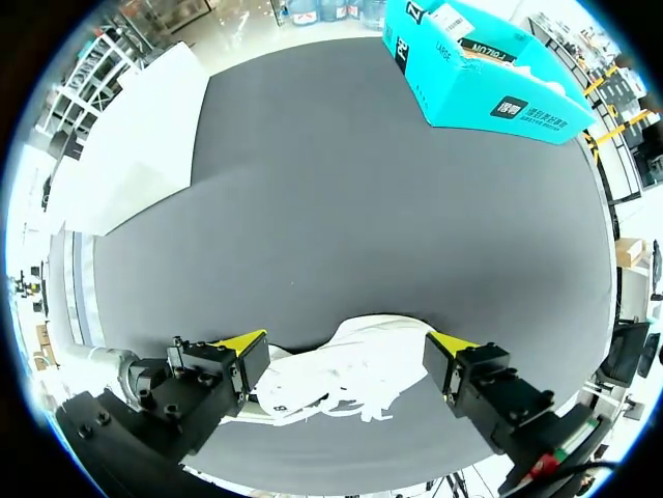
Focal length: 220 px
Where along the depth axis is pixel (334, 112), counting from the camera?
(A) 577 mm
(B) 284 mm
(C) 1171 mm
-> B
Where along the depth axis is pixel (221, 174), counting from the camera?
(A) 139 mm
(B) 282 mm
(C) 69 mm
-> B
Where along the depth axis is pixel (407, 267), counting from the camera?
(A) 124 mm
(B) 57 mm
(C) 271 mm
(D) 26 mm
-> C
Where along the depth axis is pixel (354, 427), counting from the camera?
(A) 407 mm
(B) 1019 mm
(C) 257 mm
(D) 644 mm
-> C
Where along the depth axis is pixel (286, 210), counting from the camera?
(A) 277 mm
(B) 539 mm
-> A
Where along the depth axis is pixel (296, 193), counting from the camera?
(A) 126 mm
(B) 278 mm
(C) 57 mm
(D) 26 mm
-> B
